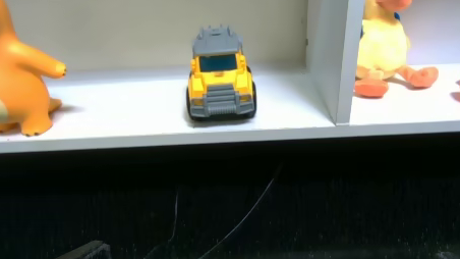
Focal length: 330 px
Is the toy car's width bigger than 9.7 cm? Answer: Nope
